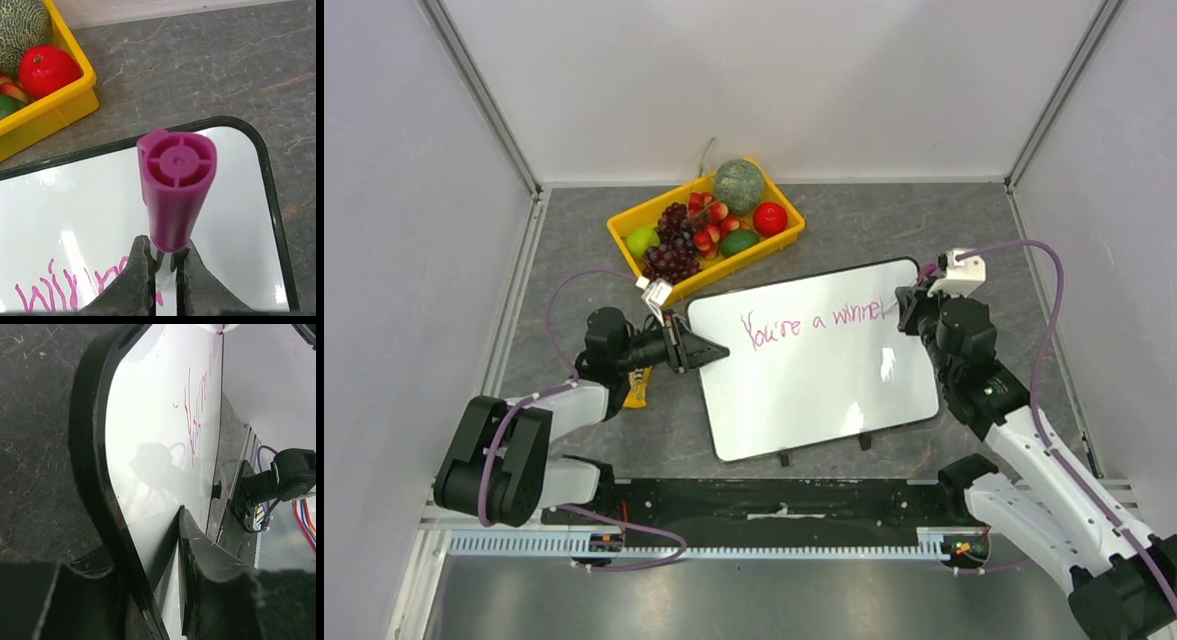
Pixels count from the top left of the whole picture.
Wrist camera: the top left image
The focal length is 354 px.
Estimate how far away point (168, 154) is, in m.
0.063
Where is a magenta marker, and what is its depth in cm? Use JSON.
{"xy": [176, 189], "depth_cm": 6.2}
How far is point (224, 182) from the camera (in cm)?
19.7
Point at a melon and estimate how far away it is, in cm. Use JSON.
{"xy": [3, 22], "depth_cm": 44.2}
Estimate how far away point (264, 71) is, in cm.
45.7
